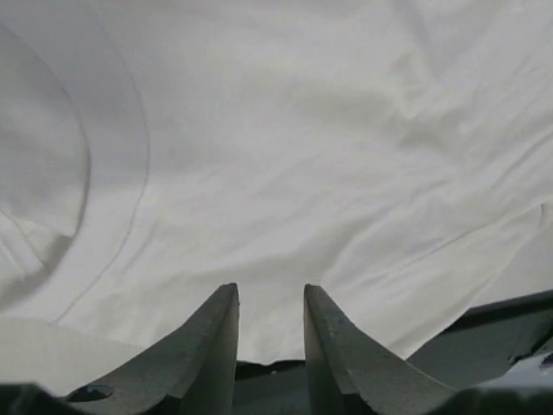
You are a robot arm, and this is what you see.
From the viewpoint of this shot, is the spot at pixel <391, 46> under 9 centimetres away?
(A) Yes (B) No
B
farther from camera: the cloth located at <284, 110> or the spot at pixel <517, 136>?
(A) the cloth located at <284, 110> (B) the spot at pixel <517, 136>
B
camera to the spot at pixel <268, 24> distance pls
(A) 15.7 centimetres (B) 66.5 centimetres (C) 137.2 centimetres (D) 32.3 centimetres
A
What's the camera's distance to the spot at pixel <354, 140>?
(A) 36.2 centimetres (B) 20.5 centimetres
B
